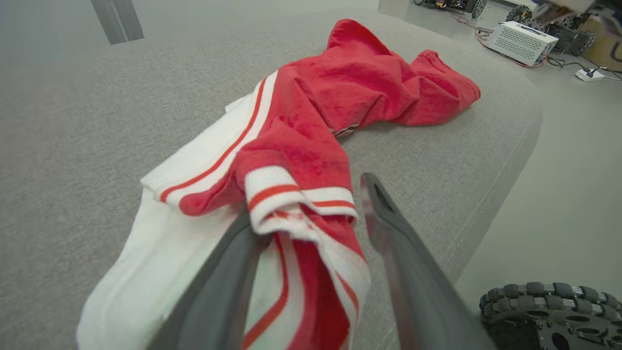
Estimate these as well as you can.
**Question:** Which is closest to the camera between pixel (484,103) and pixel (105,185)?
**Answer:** Pixel (105,185).

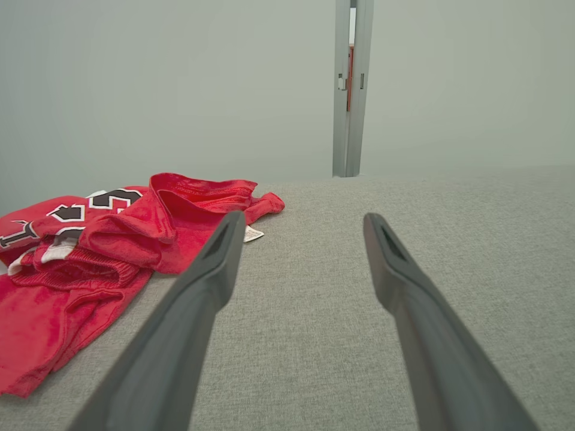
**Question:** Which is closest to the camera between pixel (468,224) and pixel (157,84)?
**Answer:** Pixel (468,224).

